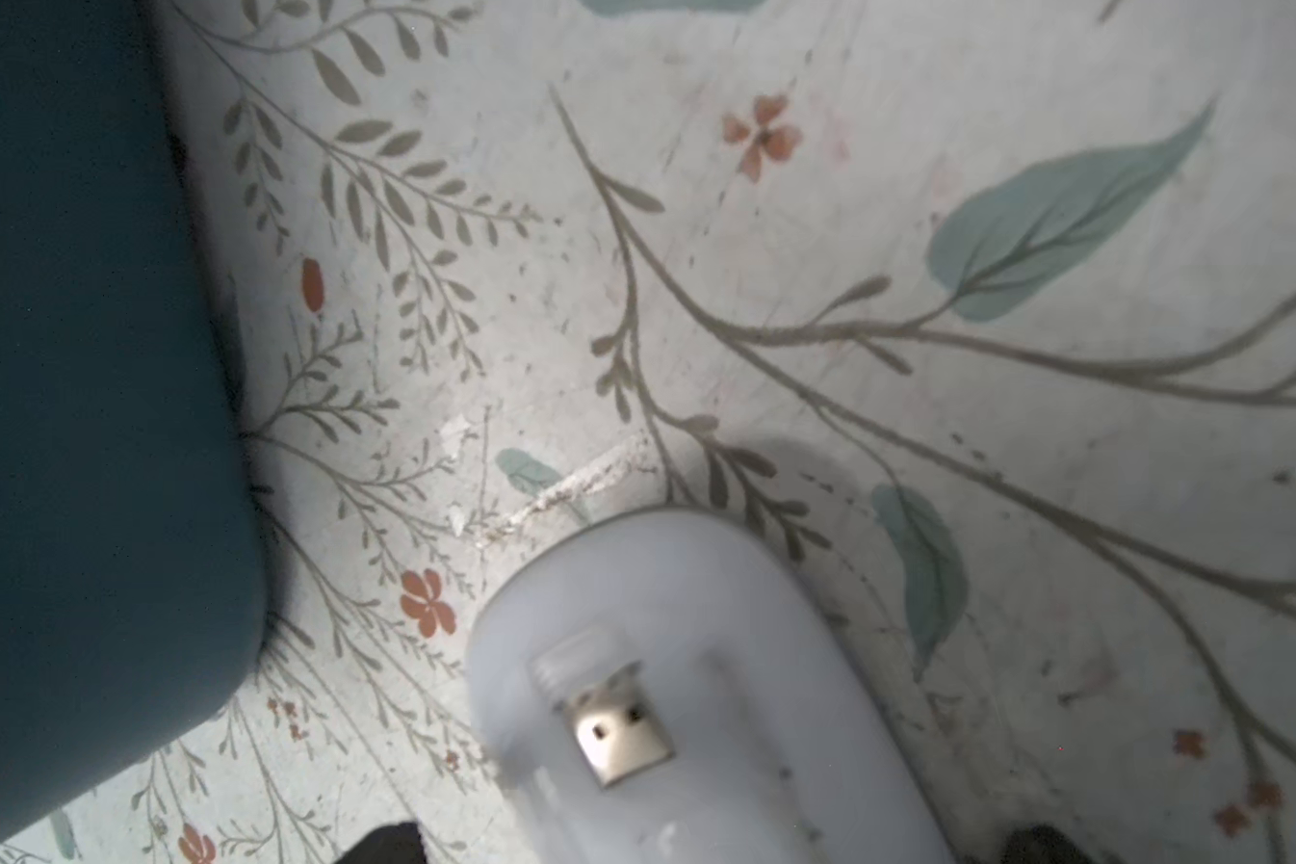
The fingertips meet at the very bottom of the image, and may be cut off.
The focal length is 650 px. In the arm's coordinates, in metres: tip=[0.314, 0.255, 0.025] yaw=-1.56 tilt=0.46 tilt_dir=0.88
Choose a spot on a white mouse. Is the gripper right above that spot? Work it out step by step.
White mouse: at (706, 778)
Going straight down, the gripper lands at: (724, 863)
Error right in the image ≈ -0.001 m
Error up in the image ≈ 0.015 m
Image right, in the arm's axes = (cos(yaw), sin(yaw)) = (cos(-1.56), sin(-1.56)) = (0.011, -1.000)
Image up, in the arm's axes = (-sin(yaw), cos(yaw)) = (1.000, 0.011)
Move = error right × image right + error up × image up = -0.001 × (0.011, -1.000) + 0.015 × (1.000, 0.011) = (0.015, 0.001) m
New position = tip + move = (0.314, 0.255) + (0.015, 0.001) = (0.329, 0.256) m
Distance to move = √(0.015² + 0.001²) = 0.015 m
Lined up (within 0.02 m)? 0.015 < 0.02, so yes
